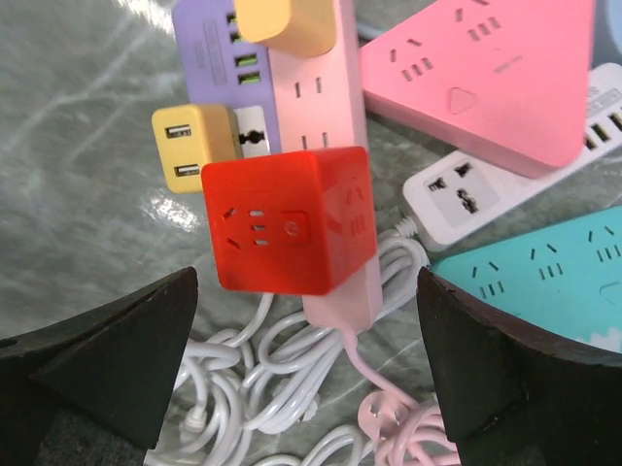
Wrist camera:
With the camera at the origin and axes x forward, y right, z up, what are the coordinates of the yellow USB plug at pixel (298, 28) in centimetres?
[16.0, -0.8, 8.5]
Report the vector from the camera to the red cube socket as three numbers in centimetres, with axes x forward, y right, z up.
[15.1, -1.0, 0.4]
